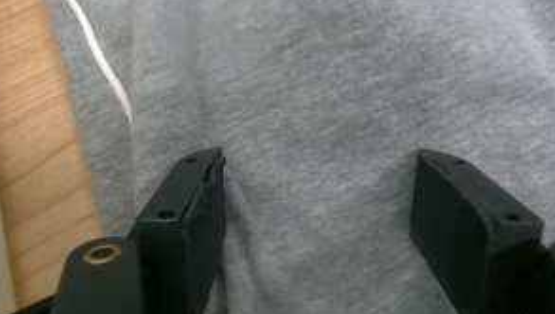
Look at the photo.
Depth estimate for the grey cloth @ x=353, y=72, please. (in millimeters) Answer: Around 101 mm
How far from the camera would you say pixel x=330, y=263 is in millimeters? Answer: Around 91 mm
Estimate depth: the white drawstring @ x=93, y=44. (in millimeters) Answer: Around 109 mm
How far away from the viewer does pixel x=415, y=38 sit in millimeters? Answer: Around 102 mm
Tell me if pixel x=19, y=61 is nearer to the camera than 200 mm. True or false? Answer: True
